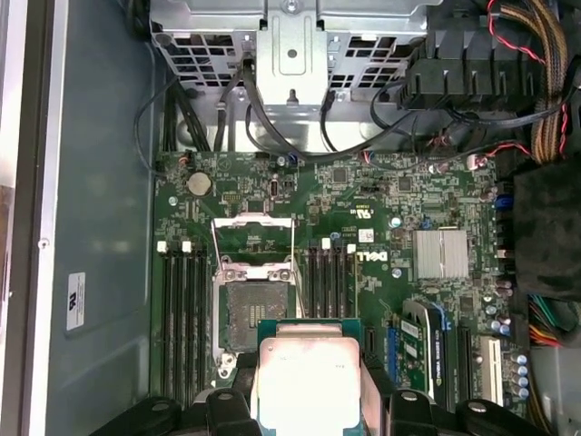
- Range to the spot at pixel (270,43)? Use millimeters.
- 243 mm.
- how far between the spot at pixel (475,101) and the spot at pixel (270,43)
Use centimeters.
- 15.4 cm.
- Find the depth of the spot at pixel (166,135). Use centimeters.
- 33.1 cm.
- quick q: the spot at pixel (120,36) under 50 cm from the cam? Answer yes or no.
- Yes.
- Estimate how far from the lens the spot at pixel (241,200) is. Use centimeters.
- 31.6 cm.
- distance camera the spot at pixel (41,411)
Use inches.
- 6.1 in.
